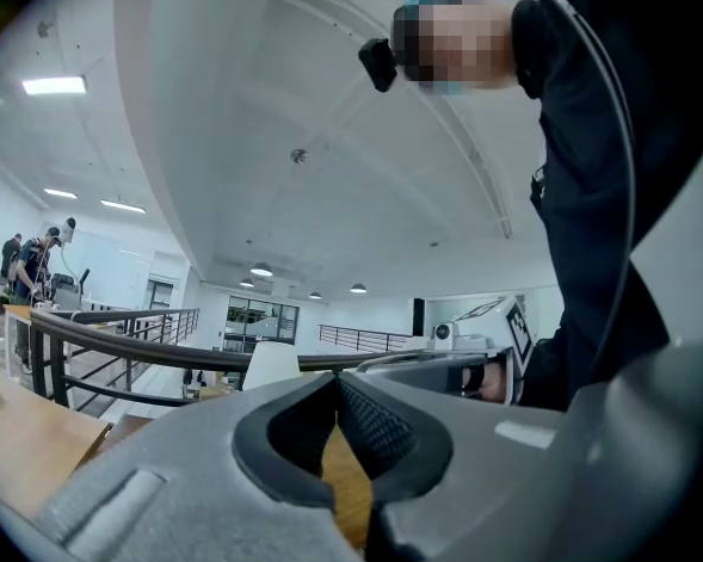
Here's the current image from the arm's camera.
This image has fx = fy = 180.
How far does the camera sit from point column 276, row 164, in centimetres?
252.1 cm
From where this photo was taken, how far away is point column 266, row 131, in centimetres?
194.3 cm
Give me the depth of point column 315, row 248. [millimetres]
5418 mm
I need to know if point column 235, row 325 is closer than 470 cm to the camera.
no
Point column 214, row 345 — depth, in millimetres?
5830 mm
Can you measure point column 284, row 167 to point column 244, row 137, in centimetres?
80.8 cm
